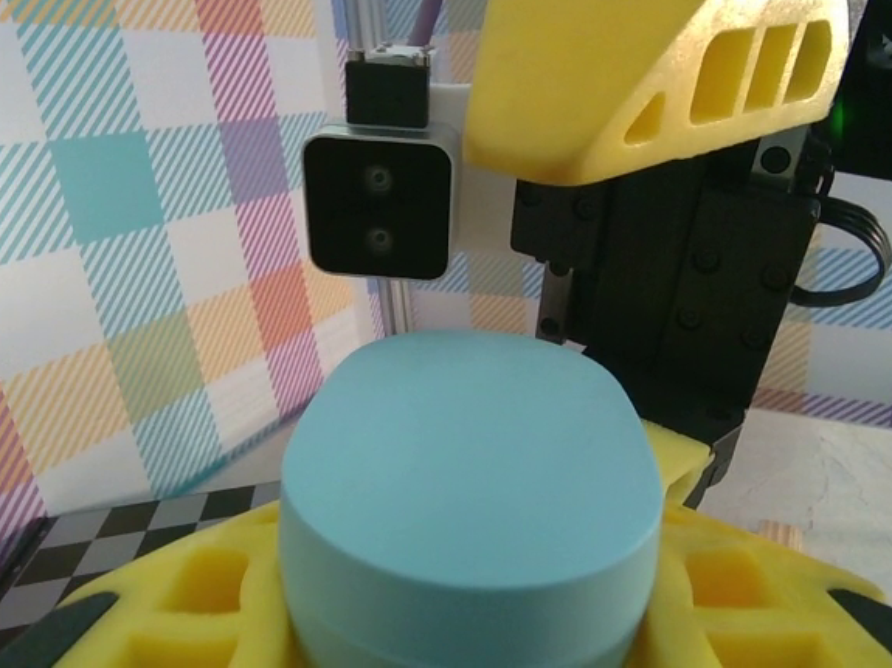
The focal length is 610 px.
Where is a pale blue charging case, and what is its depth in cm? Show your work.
Location: (470, 490)
Edge pixels: (281, 499), (661, 499)
Apparent span = 661 - 281 = 380 px
True span ≈ 3.5 cm
Distance = focal length * true span / apparent span = 610 * 3.5 / 380 = 5.6 cm
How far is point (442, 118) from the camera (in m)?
0.16
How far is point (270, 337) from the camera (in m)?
0.73
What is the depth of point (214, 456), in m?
0.67
